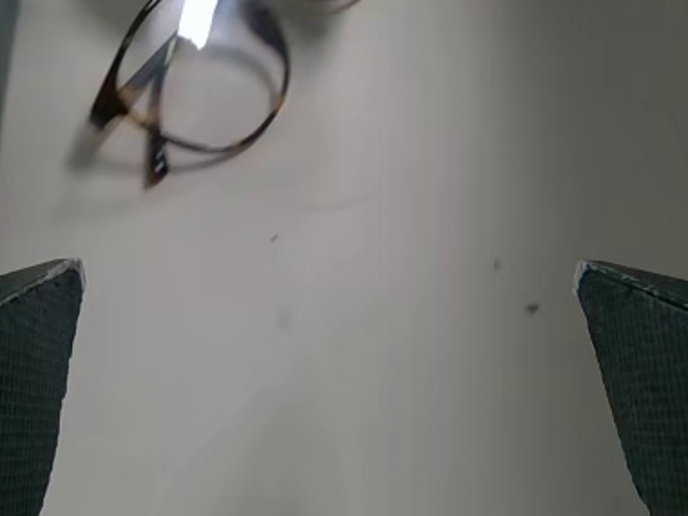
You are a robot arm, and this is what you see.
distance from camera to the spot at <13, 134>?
About 20.7 cm

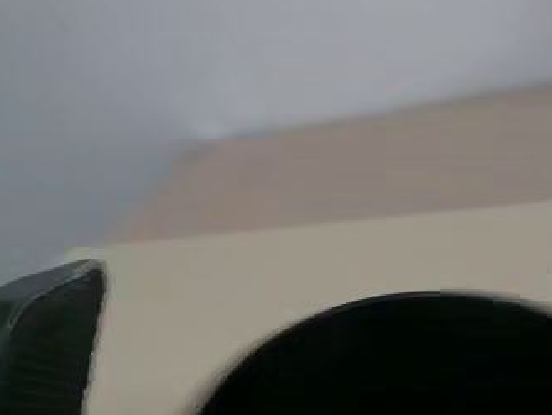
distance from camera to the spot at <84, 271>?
About 9.6 cm

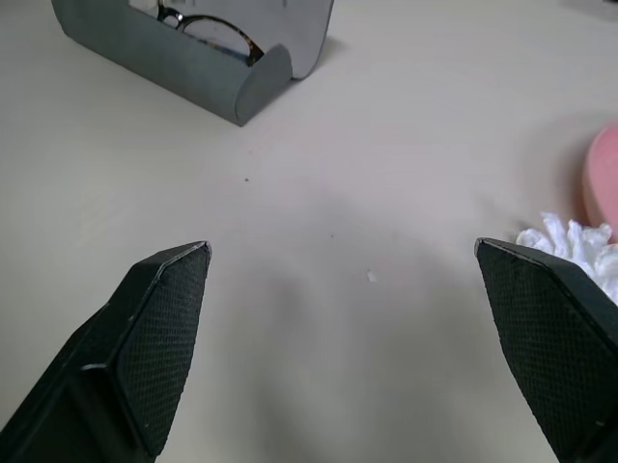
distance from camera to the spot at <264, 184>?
About 20.3 cm

